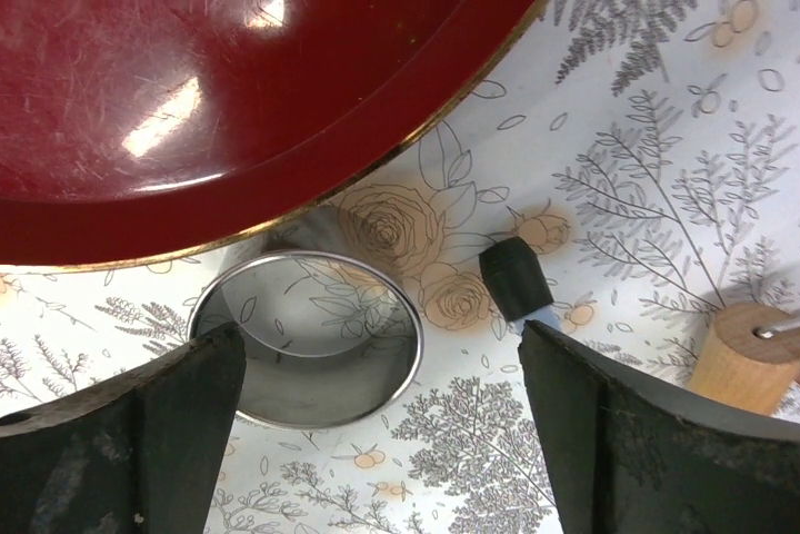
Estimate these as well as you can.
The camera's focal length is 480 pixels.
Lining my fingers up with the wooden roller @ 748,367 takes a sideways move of 132 mm right.
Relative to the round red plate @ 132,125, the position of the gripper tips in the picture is lower.
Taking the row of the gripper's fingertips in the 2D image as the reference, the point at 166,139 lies above it.
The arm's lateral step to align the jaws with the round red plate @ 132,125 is 71 mm left.
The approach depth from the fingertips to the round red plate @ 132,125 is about 38 mm.
